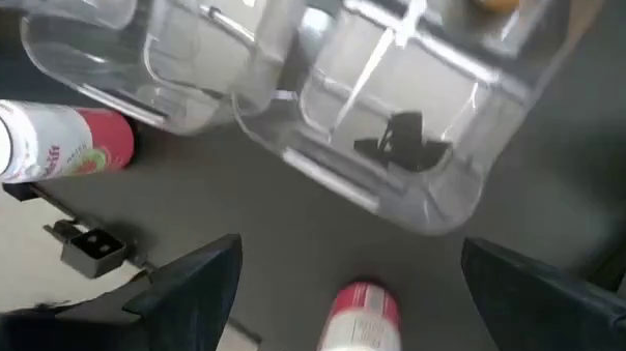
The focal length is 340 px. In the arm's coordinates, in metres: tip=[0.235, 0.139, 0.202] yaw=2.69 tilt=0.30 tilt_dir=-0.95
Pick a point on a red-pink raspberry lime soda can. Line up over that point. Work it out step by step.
Red-pink raspberry lime soda can: at (52, 140)
Where the gripper would land: (394, 161)
Offset right in the picture ~ -0.261 m
Offset up in the picture ~ 0.020 m
Picture right, in the arm's axes = (cos(yaw), sin(yaw)) = (cos(2.69), sin(2.69)) = (-0.900, 0.436)
Picture up, in the arm's axes = (-sin(yaw), cos(yaw)) = (-0.436, -0.900)
Move = offset right * picture right + offset up * picture up = -0.261 * (-0.900, 0.436) + 0.020 * (-0.436, -0.900) = (0.226, -0.132) m
Goal = tip + move = (0.235, 0.139) + (0.226, -0.132) = (0.461, 0.007) m
Distance to move = sqrt(0.226**2 + (-0.132)**2) = 0.262 m
Lined up to begin with (within 0.02 m)? 0.262 >= 0.02, so no
